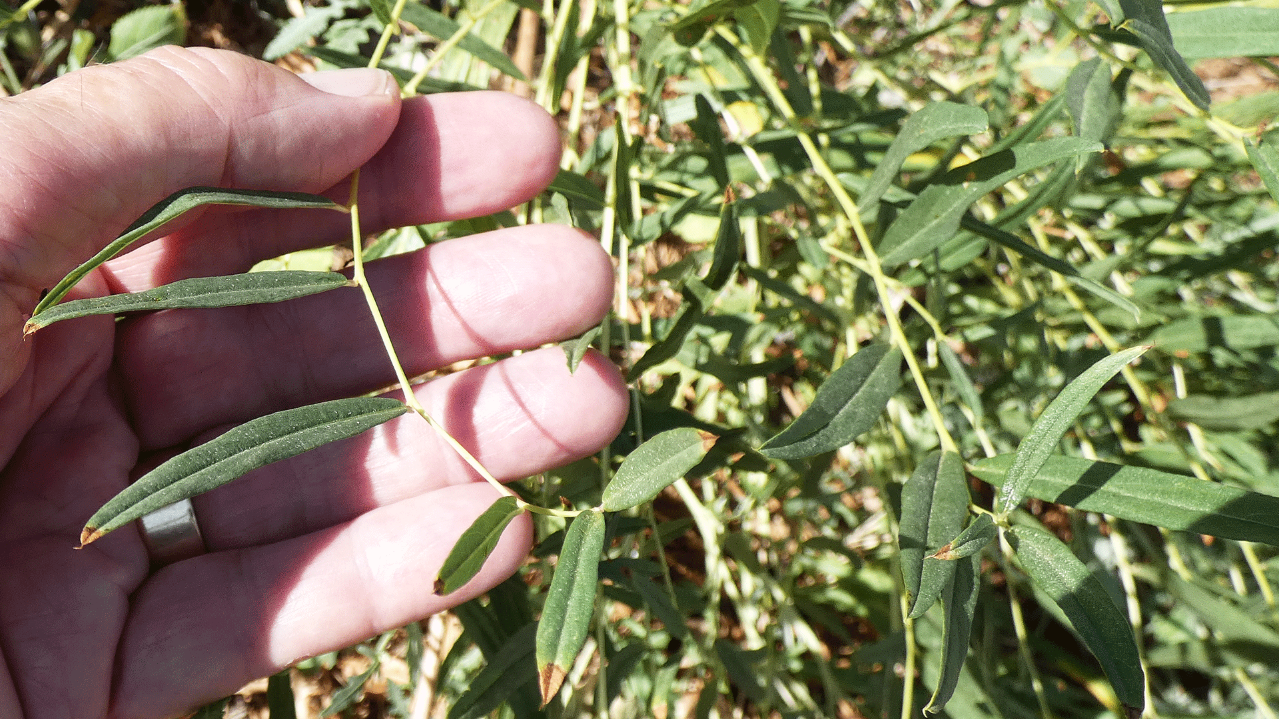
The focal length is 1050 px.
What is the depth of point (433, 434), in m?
0.304
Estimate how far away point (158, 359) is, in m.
0.292
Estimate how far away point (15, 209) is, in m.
0.223
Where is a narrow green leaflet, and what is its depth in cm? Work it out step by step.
Position in the image: (200, 295)
Edge pixels: (28, 321), (353, 283)
Size in pixels = sqrt((353 - 28)**2 + (321 - 283)**2) = 327 px
Actual size ~ 6.4 cm
Distance = focal length * actual size / size in pixels = 1050 * 6.4 / 327 = 20.6 cm
